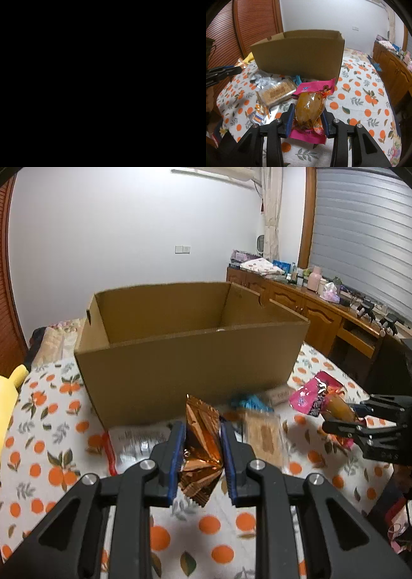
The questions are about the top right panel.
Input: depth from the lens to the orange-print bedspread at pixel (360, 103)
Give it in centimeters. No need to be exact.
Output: From the viewpoint of this photo, the orange-print bedspread at pixel (360, 103) is 16 centimeters away.
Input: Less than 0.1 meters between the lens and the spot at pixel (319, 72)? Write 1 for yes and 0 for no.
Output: 0
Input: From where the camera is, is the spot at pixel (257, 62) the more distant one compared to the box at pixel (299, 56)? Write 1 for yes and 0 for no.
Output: 1
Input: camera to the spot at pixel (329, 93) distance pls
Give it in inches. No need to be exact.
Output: The spot at pixel (329, 93) is at a depth of 4 inches.
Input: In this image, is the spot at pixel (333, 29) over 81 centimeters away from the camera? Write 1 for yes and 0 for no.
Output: 1
